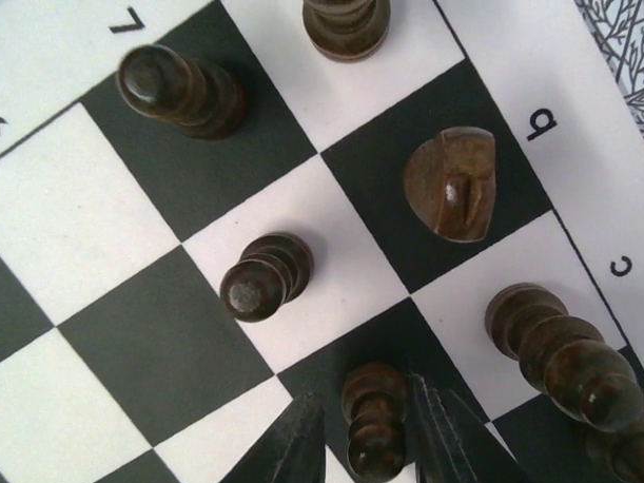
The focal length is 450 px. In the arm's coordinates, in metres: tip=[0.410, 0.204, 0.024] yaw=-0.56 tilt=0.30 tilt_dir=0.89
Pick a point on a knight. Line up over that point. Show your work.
Knight: pixel (451, 182)
Going straight down, the gripper lands at: (379, 418)
Error right in the picture ≈ 0.010 m
Error up in the picture ≈ 0.049 m
Picture right, in the arm's axes = (cos(yaw), sin(yaw)) = (cos(-0.56), sin(-0.56)) = (0.847, -0.531)
Picture up, in the arm's axes = (-sin(yaw), cos(yaw)) = (0.531, 0.847)
Move = error right · picture right + error up · picture up = 0.010 · (0.847, -0.531) + 0.049 · (0.531, 0.847) = (0.034, 0.036) m
Target = tip + move = (0.410, 0.204) + (0.034, 0.036) = (0.444, 0.240) m
Length of the move = √(0.034² + 0.036²) = 0.050 m
Already lined up (within 0.02 m)? 0.050 ≥ 0.02, so no
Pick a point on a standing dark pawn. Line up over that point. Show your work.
Standing dark pawn: pixel (376, 421)
Going straight down, the gripper lands at: (379, 418)
Error right in the picture ≈ 0.000 m
Error up in the picture ≈ 0.004 m
Picture right, in the arm's axes = (cos(yaw), sin(yaw)) = (cos(-0.56), sin(-0.56)) = (0.847, -0.531)
Picture up, in the arm's axes = (-sin(yaw), cos(yaw)) = (0.531, 0.847)
Move = error right · picture right + error up · picture up = 0.000 · (0.847, -0.531) + 0.004 · (0.531, 0.847) = (0.002, 0.003) m
Target = tip + move = (0.410, 0.204) + (0.002, 0.003) = (0.412, 0.207) m
Length of the move = √(0.002² + 0.003²) = 0.004 m
Already lined up (within 0.02 m)? 0.004 < 0.02, so yes
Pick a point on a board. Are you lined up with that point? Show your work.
Board: pixel (58, 211)
Going straight down, the gripper lands at: (379, 418)
Error right in the picture ≈ -0.071 m
Error up in the picture ≈ 0.044 m
Picture right, in the arm's axes = (cos(yaw), sin(yaw)) = (cos(-0.56), sin(-0.56)) = (0.847, -0.531)
Picture up, in the arm's axes = (-sin(yaw), cos(yaw)) = (0.531, 0.847)
Move = error right · picture right + error up · picture up = -0.071 · (0.847, -0.531) + 0.044 · (0.531, 0.847) = (-0.037, 0.075) m
Target = tip + move = (0.410, 0.204) + (-0.037, 0.075) = (0.373, 0.279) m
Length of the move = √((-0.037)² + 0.075²) = 0.084 m
Lined up (within 0.02 m)? 0.084 ≥ 0.02, so no
